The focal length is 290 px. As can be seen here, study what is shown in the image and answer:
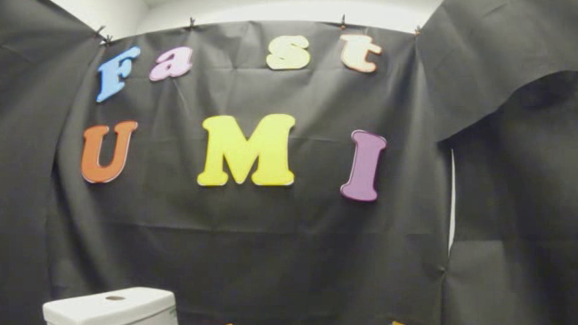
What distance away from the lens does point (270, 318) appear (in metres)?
0.968

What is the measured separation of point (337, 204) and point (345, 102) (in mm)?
497

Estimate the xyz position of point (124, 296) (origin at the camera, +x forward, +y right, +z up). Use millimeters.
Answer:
(530, -410, -338)

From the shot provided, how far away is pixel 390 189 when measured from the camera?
1.067m

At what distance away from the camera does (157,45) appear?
136.2 centimetres

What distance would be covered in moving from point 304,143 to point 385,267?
63.7 cm

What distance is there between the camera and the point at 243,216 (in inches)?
42.16

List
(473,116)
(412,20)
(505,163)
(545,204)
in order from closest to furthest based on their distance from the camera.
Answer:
1. (545,204)
2. (505,163)
3. (473,116)
4. (412,20)

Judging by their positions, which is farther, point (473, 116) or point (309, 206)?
point (309, 206)

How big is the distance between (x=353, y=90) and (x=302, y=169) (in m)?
0.472

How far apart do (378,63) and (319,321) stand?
4.421ft

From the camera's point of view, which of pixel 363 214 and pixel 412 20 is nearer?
pixel 363 214

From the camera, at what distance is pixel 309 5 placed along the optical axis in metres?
1.430

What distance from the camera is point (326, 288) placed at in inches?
39.23

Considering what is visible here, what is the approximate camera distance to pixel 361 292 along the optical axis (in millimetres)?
973

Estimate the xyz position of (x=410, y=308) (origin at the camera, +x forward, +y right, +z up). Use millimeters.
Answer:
(870, 453, -612)

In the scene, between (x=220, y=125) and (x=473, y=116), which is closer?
(x=473, y=116)

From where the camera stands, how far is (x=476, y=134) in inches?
32.19

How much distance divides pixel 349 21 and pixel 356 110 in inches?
27.06

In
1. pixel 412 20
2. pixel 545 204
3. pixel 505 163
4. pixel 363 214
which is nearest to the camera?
pixel 545 204

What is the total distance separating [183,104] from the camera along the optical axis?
1.221 metres

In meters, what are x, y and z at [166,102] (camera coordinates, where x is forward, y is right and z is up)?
(1.235, -0.567, 0.342)

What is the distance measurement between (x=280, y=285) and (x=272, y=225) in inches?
10.60
